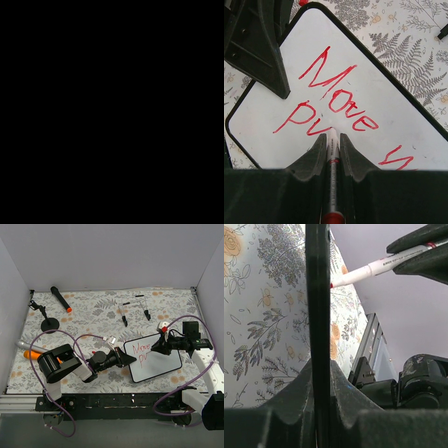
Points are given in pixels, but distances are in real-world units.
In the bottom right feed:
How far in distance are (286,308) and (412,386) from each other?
0.190 m

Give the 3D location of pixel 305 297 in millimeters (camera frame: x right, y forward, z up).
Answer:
(-42, 353, 54)

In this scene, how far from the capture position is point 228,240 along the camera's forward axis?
23.9cm

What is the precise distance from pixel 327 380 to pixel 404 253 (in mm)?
132

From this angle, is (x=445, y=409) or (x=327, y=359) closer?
(x=327, y=359)

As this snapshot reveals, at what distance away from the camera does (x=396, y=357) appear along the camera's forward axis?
28.45 inches

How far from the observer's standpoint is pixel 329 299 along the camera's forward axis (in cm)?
6.3

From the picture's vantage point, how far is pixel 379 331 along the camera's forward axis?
0.659m

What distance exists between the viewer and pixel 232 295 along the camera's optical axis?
0.226 meters

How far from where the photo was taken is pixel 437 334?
2.165 feet

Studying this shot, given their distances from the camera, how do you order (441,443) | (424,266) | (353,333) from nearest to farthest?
(441,443) → (424,266) → (353,333)

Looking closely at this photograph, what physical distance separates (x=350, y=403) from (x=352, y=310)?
443 millimetres

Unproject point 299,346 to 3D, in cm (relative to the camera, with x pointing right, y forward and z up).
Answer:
(-4.3, 30.6, -1.3)

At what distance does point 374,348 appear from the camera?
59.0 cm

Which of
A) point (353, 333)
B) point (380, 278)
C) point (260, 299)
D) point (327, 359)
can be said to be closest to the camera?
point (327, 359)

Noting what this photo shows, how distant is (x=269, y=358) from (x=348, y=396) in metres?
0.172

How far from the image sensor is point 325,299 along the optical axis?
0.063m

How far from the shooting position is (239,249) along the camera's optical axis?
9.84 inches

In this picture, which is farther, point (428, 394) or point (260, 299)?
point (428, 394)

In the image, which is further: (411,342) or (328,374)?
(411,342)

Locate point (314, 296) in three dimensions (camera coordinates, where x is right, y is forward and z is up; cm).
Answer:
(-0.5, 6.2, 1.0)

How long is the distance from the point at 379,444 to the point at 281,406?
0.050 metres

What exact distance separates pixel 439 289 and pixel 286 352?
0.448 m
